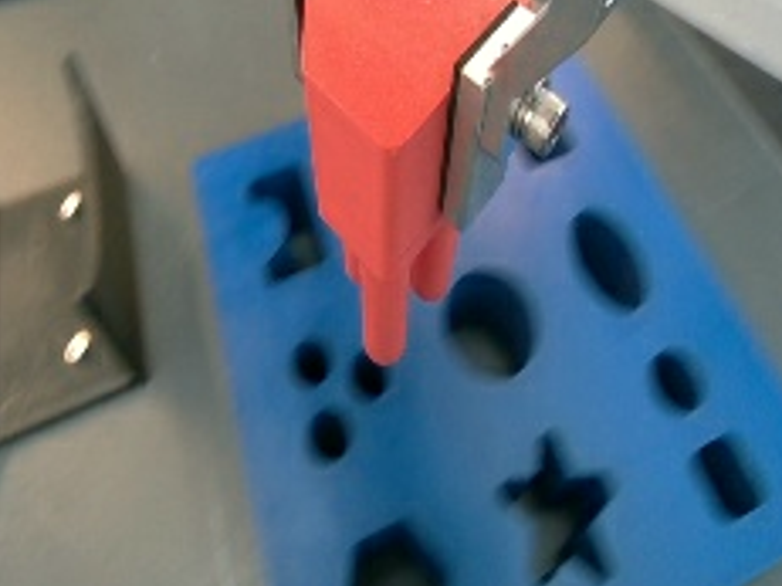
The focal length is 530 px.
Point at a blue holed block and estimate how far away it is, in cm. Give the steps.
Location: (573, 455)
Edge pixels: (242, 431), (750, 332)
Size in the image = sqrt((750 - 242)**2 + (431 - 332)**2) = 518 px
Actual size ~ 23.0 cm
Depth = focal length * actual size / size in the image = 530 * 23.0 / 518 = 23.5 cm
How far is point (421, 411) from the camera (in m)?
0.226
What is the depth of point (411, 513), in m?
0.209
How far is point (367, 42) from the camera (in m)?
0.121
